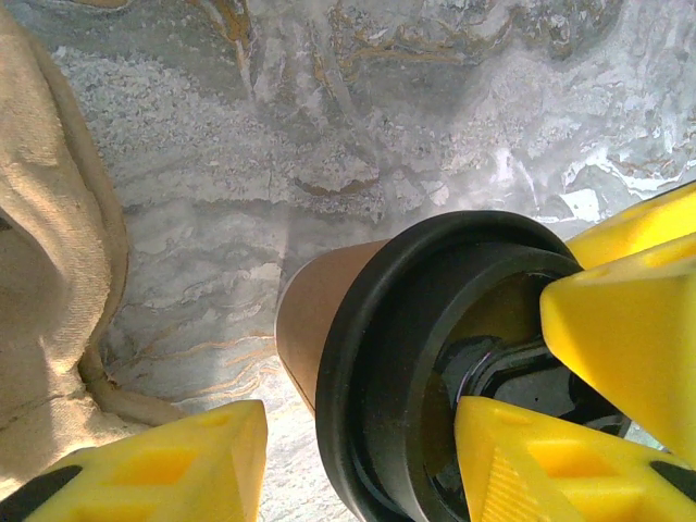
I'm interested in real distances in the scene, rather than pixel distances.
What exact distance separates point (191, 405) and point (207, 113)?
0.368 ft

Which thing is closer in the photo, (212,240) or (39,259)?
(39,259)

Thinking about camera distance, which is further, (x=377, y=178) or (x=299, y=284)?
(x=377, y=178)

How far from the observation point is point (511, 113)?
228 millimetres

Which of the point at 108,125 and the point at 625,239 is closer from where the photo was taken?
the point at 625,239

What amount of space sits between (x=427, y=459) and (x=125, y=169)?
13.6 centimetres

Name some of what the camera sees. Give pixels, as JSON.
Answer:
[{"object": "cup wall", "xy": [310, 315]}]

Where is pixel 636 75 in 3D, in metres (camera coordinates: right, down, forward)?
(0.183, -0.120, 0.273)

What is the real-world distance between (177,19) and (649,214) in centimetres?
16.9

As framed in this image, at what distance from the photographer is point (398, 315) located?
0.091m

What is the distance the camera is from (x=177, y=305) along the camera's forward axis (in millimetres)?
161

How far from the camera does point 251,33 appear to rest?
0.544ft

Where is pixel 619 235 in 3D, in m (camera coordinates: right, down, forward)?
(0.077, -0.008, 0.122)

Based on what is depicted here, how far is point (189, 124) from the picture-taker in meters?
0.158

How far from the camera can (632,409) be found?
0.251 ft

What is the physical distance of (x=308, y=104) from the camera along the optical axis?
0.178 meters

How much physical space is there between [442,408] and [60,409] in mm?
88

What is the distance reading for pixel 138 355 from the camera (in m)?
0.156
